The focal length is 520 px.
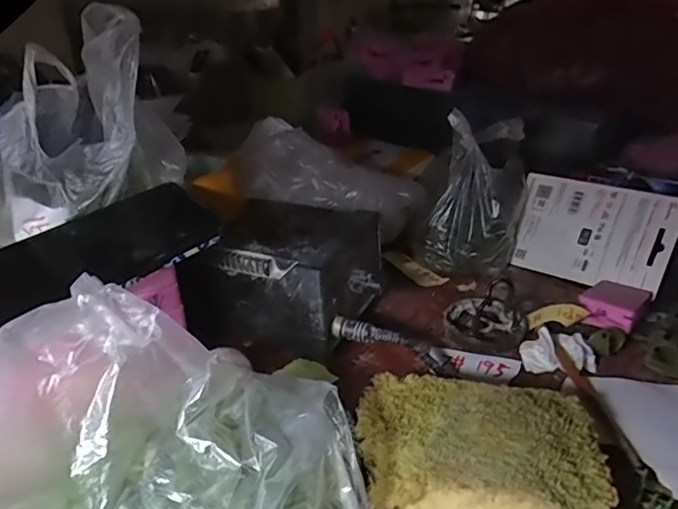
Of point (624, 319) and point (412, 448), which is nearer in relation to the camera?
point (412, 448)

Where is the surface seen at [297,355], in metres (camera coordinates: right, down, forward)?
(-0.034, 0.083, 0.421)

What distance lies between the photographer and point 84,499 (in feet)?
0.699

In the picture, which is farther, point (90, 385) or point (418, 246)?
point (418, 246)

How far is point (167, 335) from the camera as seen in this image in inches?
9.71

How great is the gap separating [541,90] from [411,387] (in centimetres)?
42.6

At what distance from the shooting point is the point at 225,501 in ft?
0.742

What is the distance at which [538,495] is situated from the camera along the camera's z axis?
0.886 ft

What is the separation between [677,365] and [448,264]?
21.4cm

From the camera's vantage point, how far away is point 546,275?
55.2cm

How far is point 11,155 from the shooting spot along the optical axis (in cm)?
31.9

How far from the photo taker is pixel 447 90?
65.0 centimetres

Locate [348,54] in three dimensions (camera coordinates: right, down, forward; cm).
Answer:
(1.4, -32.0, 85.4)

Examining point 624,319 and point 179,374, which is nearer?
point 179,374

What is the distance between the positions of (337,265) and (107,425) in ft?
0.708

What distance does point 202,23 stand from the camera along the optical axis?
174.3cm

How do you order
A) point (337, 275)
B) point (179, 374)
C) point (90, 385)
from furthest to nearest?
point (337, 275), point (179, 374), point (90, 385)

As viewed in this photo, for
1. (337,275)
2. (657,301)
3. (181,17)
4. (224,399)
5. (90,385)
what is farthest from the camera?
(181,17)

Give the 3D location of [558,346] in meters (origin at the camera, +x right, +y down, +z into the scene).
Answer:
(0.180, 0.076, 0.425)

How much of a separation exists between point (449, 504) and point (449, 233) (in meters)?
0.306

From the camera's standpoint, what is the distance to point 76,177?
1.155ft

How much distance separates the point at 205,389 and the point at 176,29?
1762 millimetres

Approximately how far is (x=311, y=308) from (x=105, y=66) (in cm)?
21.3
